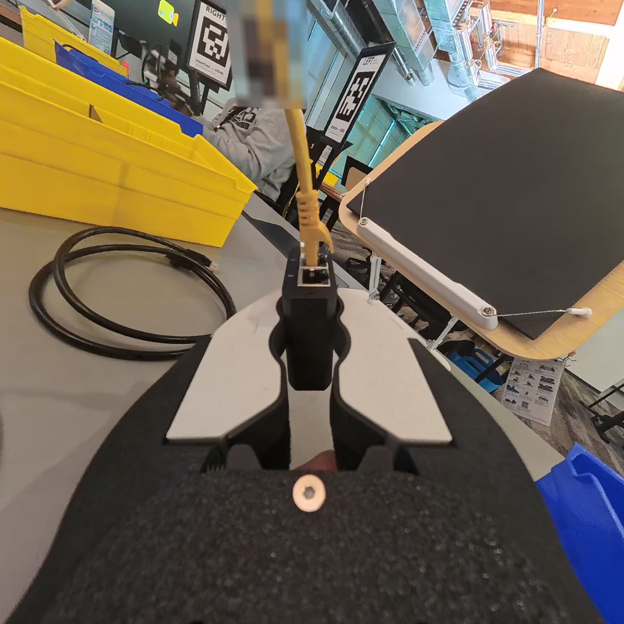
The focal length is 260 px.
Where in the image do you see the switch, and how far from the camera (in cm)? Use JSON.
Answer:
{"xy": [309, 324], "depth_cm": 10.3}

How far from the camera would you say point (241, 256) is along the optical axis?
0.41 meters

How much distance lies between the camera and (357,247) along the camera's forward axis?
4.81m

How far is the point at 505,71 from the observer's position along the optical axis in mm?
3722

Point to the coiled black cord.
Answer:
[128,290]

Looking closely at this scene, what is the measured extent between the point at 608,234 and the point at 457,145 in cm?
21.6

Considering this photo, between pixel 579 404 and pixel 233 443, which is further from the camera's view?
pixel 579 404

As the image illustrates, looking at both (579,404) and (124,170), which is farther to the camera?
(579,404)

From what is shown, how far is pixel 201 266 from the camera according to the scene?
0.29 m

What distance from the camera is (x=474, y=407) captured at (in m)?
0.07

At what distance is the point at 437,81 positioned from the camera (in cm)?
456.0

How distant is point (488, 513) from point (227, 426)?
5.7cm

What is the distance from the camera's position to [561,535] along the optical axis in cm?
15.0

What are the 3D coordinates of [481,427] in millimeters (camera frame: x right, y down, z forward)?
(42, 29, 65)

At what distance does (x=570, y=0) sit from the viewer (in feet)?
8.85

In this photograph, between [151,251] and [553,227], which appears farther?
[553,227]

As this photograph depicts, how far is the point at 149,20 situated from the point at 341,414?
13.484 ft

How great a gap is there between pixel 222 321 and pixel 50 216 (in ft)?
0.64

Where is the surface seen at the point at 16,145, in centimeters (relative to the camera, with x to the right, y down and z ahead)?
(-23.4, -13.2, 20.7)
